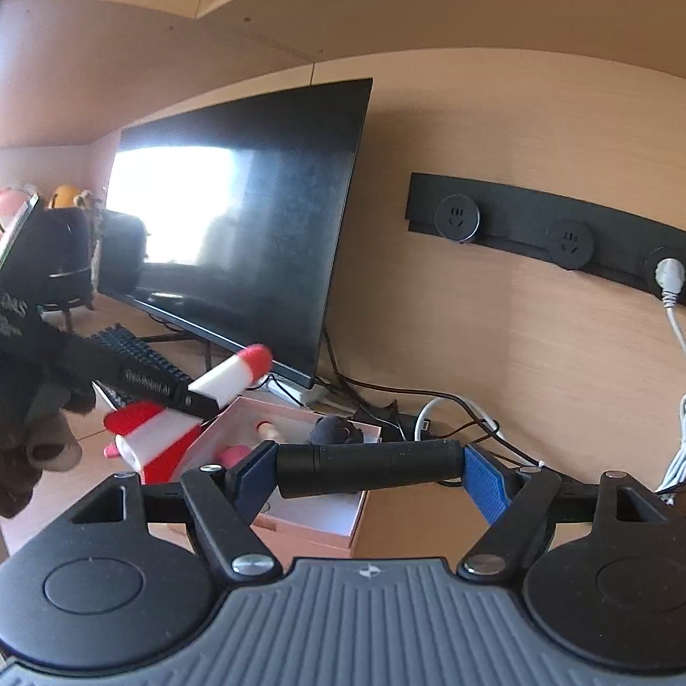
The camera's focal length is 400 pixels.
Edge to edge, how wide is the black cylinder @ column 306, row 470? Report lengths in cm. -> 1.6 cm
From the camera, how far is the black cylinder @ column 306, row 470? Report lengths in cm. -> 12.6 cm
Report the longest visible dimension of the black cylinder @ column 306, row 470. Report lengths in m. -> 0.064 m
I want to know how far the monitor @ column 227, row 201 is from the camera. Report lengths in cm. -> 55.5 cm
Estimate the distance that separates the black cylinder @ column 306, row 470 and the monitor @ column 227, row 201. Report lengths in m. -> 0.554 m
